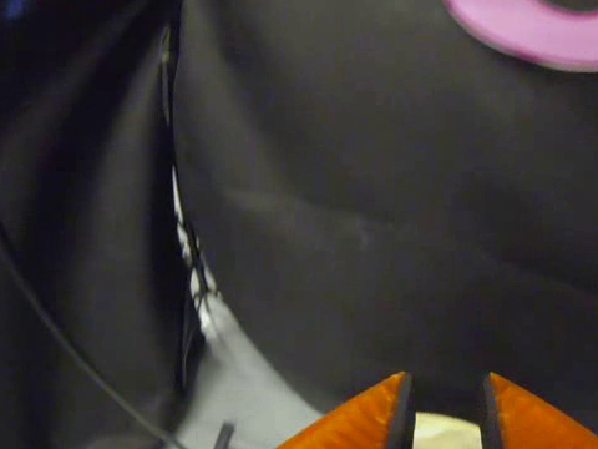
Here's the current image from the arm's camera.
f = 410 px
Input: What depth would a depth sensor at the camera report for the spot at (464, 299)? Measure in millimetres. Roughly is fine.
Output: 478 mm.
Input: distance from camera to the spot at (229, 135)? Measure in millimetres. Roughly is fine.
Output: 519 mm.
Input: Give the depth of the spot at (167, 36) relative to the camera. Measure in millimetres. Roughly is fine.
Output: 476 mm.
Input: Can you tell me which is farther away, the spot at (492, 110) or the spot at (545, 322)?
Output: The spot at (545, 322).
